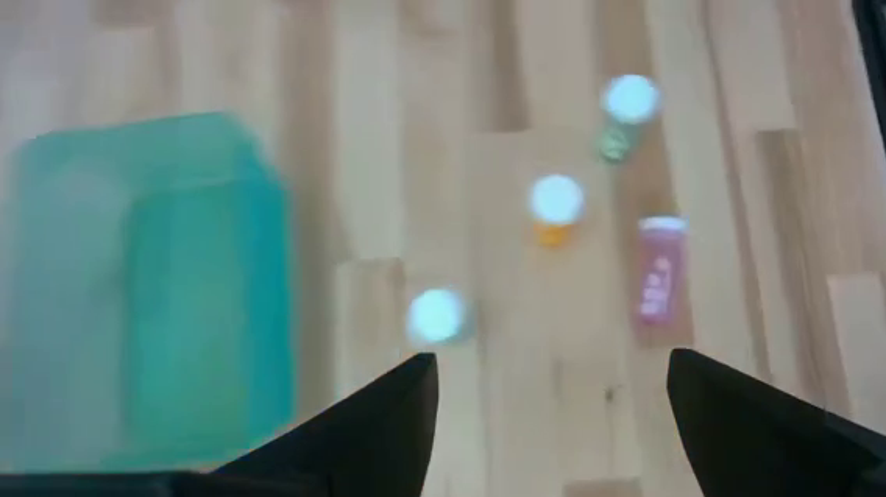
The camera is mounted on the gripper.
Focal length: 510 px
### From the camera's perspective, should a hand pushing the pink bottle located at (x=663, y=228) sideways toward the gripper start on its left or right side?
right

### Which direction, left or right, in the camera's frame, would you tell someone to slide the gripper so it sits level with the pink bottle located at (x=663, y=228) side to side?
right

